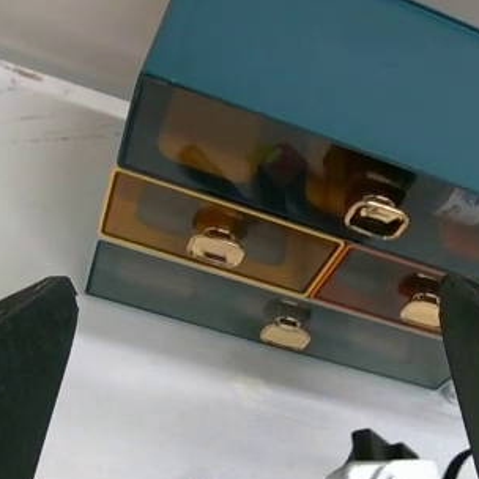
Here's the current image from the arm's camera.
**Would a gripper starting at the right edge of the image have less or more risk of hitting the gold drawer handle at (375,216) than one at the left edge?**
more

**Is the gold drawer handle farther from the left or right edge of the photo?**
left

